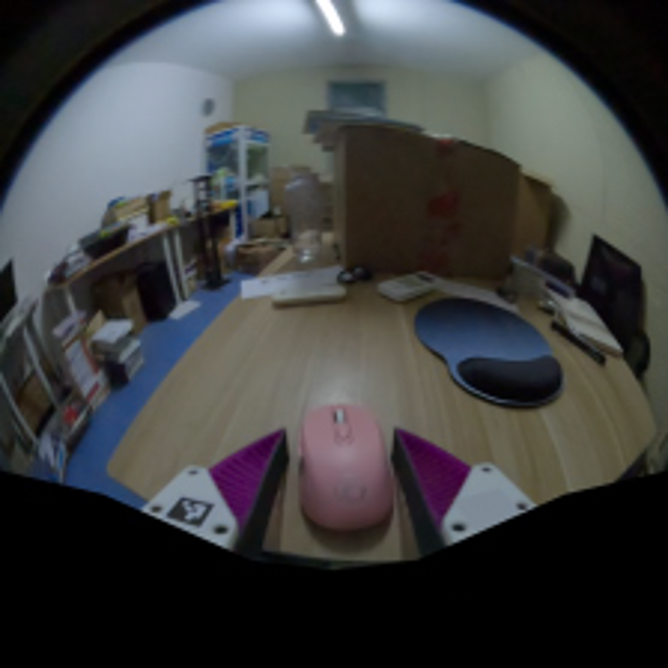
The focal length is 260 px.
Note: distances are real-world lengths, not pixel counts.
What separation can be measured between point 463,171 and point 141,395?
5.548 ft

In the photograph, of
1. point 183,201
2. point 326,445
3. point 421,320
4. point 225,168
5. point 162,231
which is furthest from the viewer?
point 225,168

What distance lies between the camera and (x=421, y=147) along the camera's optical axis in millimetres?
387

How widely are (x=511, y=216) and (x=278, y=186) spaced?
3066 millimetres

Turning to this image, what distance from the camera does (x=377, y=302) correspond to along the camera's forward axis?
416 mm

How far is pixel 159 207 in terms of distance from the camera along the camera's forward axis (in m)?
1.797

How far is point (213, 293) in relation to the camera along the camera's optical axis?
229.6 centimetres

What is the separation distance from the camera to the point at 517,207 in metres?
0.441

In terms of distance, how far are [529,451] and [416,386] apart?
0.464ft

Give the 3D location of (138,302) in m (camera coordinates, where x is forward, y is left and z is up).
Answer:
(1.690, 1.618, 0.253)

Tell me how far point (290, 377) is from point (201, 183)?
2.664 metres

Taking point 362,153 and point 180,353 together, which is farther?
point 180,353

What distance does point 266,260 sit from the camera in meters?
2.625

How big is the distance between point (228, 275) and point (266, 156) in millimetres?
2005

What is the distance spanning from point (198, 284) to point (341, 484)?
9.265ft

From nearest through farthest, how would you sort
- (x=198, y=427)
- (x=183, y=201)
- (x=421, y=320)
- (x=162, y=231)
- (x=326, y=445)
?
(x=326, y=445) < (x=198, y=427) < (x=421, y=320) < (x=162, y=231) < (x=183, y=201)

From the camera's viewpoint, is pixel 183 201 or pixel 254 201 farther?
pixel 254 201

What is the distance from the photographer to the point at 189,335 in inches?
66.15

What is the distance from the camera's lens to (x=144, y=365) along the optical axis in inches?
53.92

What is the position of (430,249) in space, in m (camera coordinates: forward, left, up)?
(0.506, -0.203, 0.178)

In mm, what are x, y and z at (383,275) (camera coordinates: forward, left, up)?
(524, -100, 119)

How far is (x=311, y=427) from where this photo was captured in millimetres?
180
